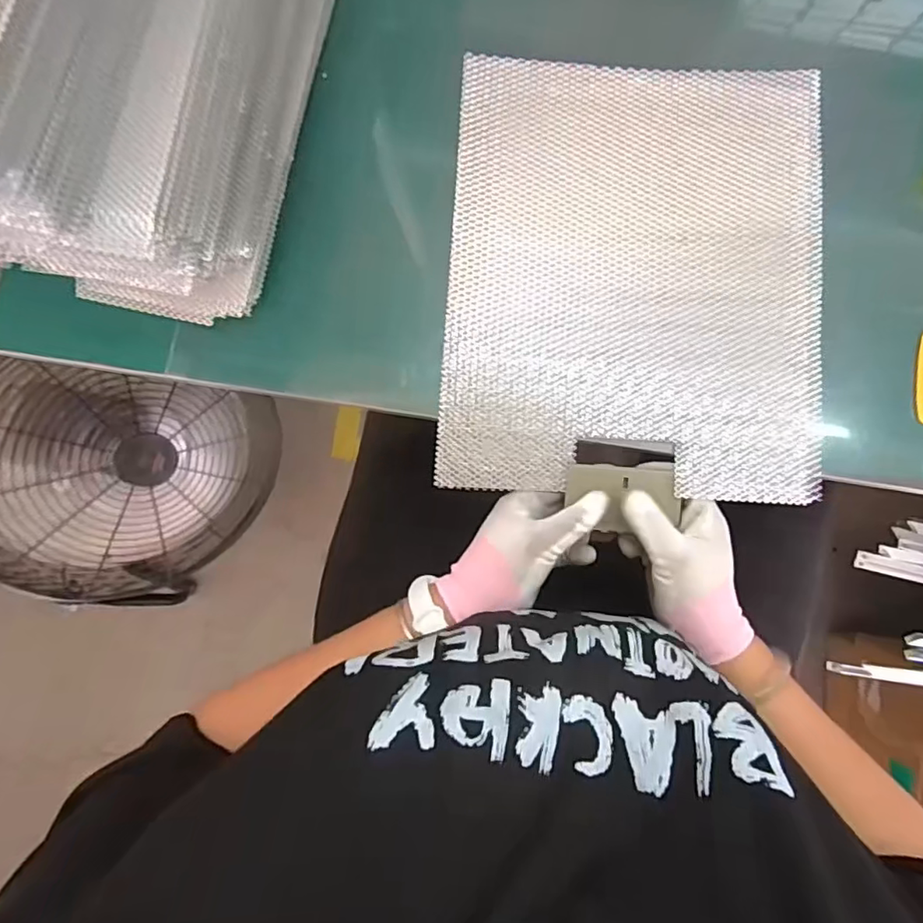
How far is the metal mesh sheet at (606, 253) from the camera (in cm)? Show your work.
Opposite edges: (682, 72), (682, 498)
Real size ≈ 32.0 cm
Apparent size = 498 - 72 = 426 px
Focal length ≈ 580 px
Distance = focal length · real size / apparent size = 580 · 32.0 / 426 = 43.6 cm
